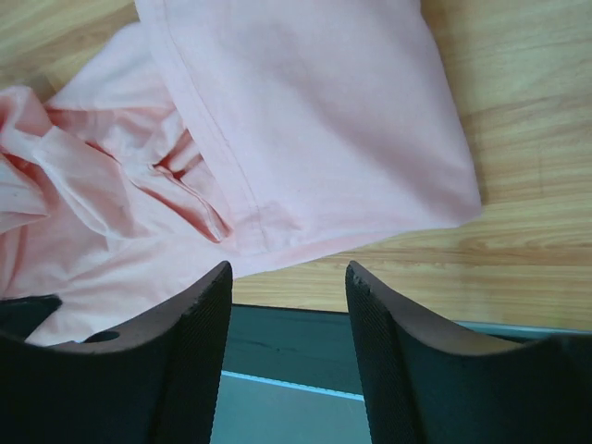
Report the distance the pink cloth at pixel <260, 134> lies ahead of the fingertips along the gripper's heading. Ignoring sideways offset, the pink cloth at pixel <260, 134> is ahead of the fingertips along the gripper's axis by 117mm.
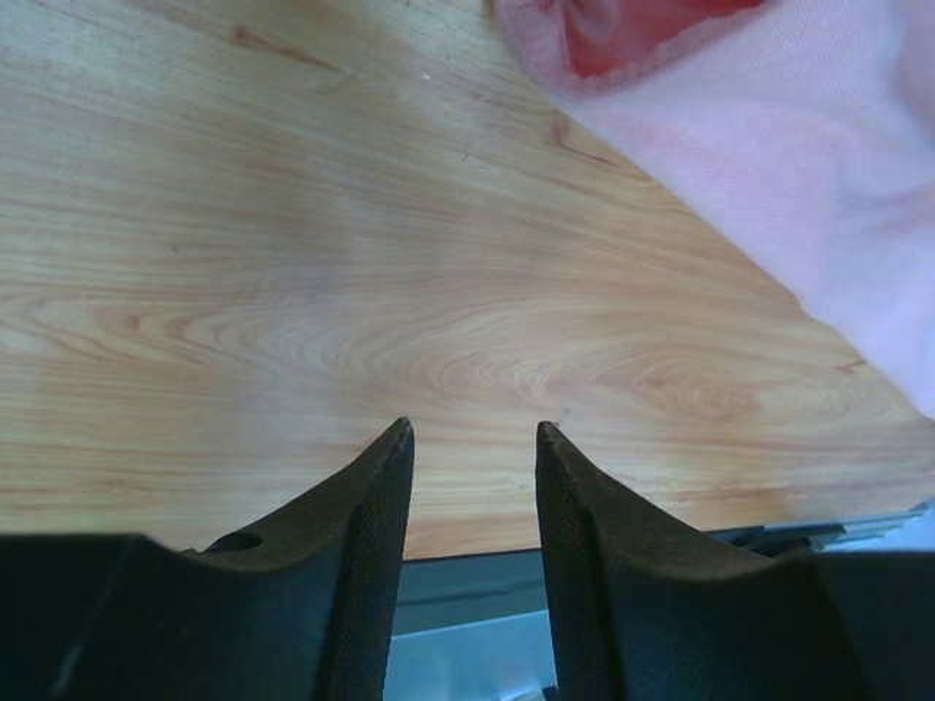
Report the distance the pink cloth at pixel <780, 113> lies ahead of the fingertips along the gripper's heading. Ignoring sideways offset, the pink cloth at pixel <780, 113> is ahead of the fingertips along the gripper's axis by 59mm.
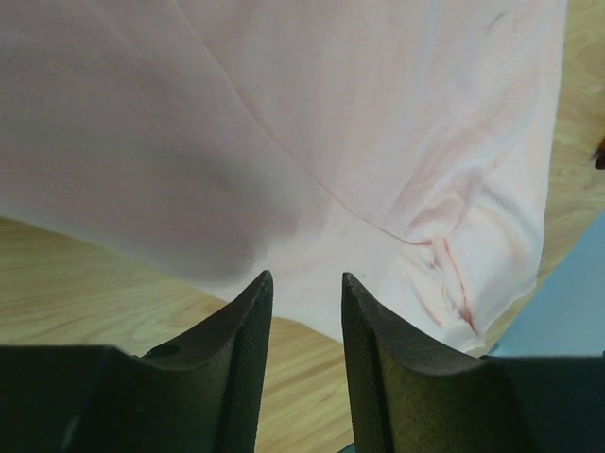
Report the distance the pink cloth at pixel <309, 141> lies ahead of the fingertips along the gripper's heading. Ignoring sideways offset, the pink cloth at pixel <309, 141> is ahead of the fingertips along the gripper's axis by 43mm.
